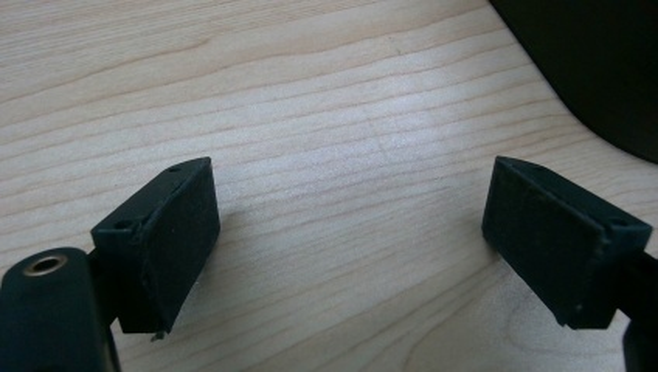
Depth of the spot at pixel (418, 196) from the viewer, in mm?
The depth is 105 millimetres.
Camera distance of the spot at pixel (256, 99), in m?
It's roughly 0.120 metres from the lens.
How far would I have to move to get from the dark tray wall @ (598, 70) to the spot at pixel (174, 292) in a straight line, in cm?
Approximately 13.4 centimetres.
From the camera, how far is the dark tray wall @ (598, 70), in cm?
10.4 centimetres from the camera.
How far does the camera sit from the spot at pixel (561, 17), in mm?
111 millimetres.
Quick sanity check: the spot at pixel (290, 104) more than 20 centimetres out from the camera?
no
